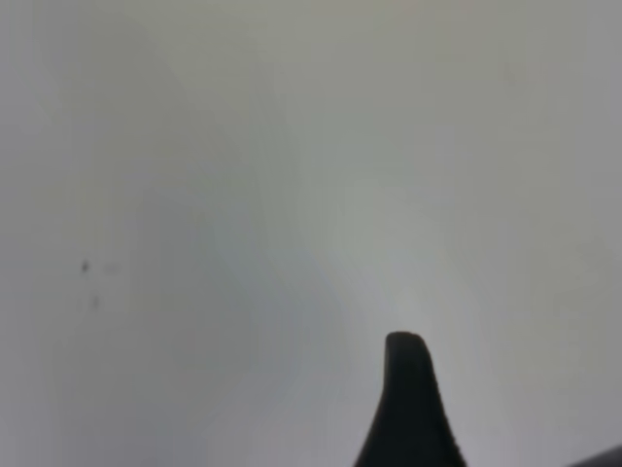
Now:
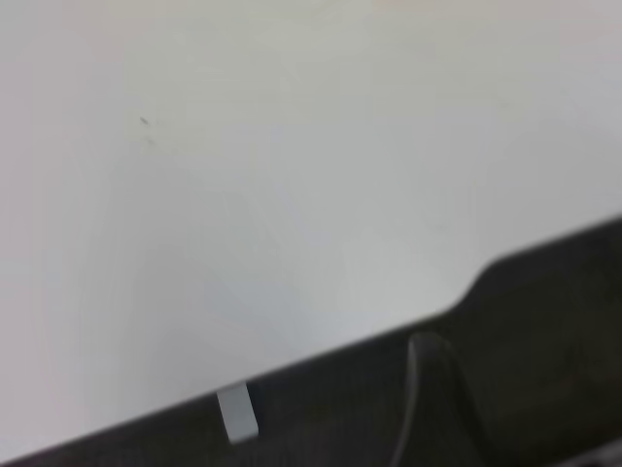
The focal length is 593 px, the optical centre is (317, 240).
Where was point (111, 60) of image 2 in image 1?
[39, 171]
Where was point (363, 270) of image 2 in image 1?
out of view
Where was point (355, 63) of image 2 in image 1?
[387, 188]
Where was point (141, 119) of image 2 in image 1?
[88, 265]
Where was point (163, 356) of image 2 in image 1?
out of view
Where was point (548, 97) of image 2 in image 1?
out of view
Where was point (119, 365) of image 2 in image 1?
out of view
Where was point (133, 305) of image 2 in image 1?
out of view
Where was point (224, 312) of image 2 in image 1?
out of view
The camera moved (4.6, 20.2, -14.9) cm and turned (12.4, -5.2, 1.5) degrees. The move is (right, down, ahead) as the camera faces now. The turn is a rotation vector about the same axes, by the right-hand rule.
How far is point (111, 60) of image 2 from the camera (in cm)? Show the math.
Same point in image 1: (39, 171)
Lens distortion: small
With the camera's turn undone = (39, 171) rotated by (-12.4, 5.2, -1.5) degrees = (102, 306)
Disparity in y = 306 − 60 = 246 px
Pixels from centre = 306 − 240 = 66 px
Depth = (focal length × move down − pixels from centre × move ahead) ÷ disparity = (593 × 20.2 − 66 × (-14.9)) ÷ 246 = (11978.6 − (-983.4)) ÷ 246 = 12962 ÷ 246 = 52.7 cm
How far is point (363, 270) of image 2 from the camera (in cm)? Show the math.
Same point in image 1: out of view, so can't triangulate
Depth ≈ 46.9 cm
